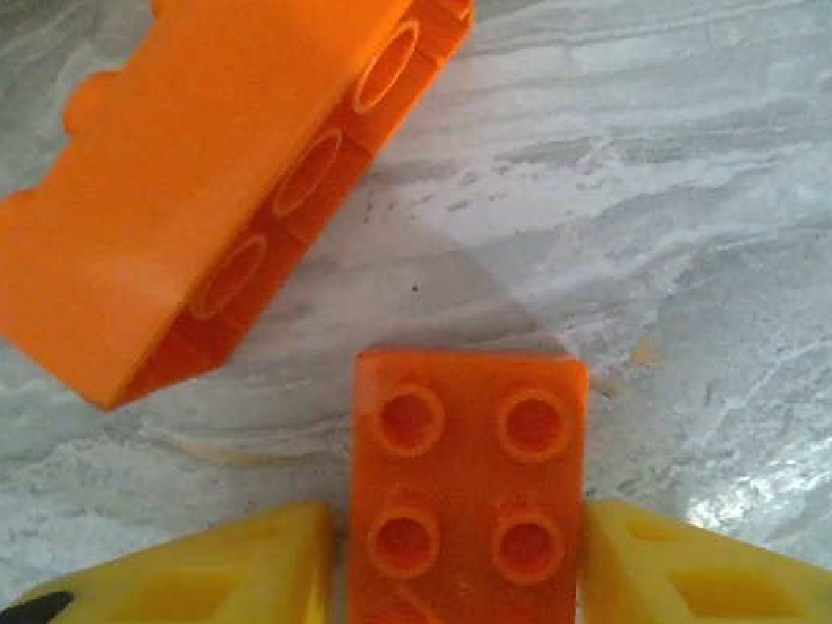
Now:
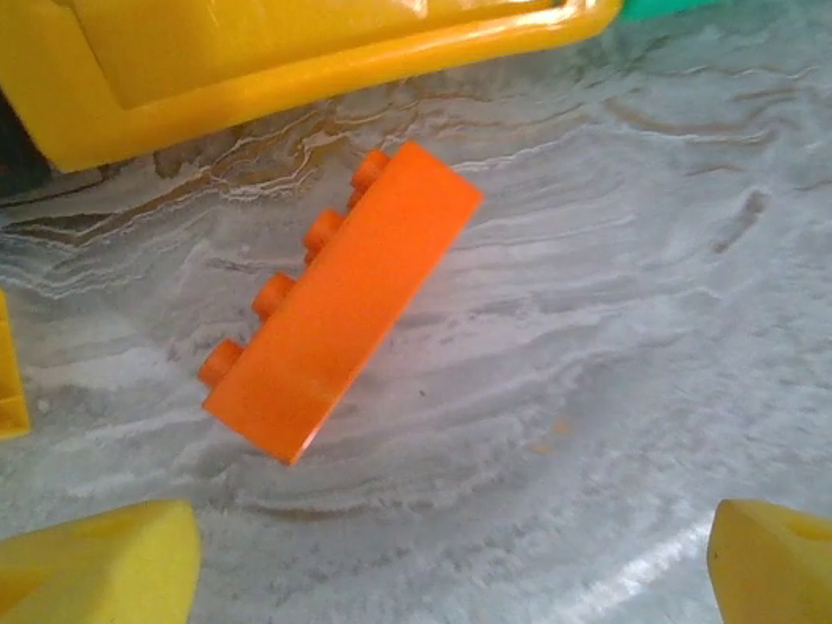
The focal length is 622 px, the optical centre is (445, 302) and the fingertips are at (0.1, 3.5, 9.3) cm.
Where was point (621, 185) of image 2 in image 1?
out of view
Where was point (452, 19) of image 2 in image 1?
out of view
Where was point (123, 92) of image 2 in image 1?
out of view
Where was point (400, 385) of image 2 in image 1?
[380, 275]
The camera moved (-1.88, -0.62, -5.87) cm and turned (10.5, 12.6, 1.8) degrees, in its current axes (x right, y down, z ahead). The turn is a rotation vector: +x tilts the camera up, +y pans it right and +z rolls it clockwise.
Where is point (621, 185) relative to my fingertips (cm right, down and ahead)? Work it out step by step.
Match in image 1: out of view, so can't triangulate
Depth by eye: about 16.5 cm
Right of the camera = (x - centre x) * depth / focal length = (621 - 445) * 16.5 / 622 = 4.7 cm
Down from the camera = (y - centre y) * depth / focal length = (185 - 302) * 16.5 / 622 = -3.1 cm
From the fingertips = (right, down, depth) - fingertips = (4.7, -3.1, 16.5) - (0.1, 3.5, 9.3) = (4.6, -6.6, 7.2) cm
Between the fingers? no
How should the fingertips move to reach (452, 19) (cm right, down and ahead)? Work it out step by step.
Match in image 1: out of view, so can't triangulate
Depth by eye: about 12.3 cm
Right of the camera = (x - centre x) * depth / focal length = (452 - 445) * 12.3 / 622 = 0.1 cm
Down from the camera = (y - centre y) * depth / focal length = (19 - 302) * 12.3 / 622 = -5.6 cm
From the fingertips = (right, down, depth) - fingertips = (0.1, -5.6, 12.3) - (0.1, 3.5, 9.3) = (0.0, -9.1, 3.0) cm
Between the fingers? no
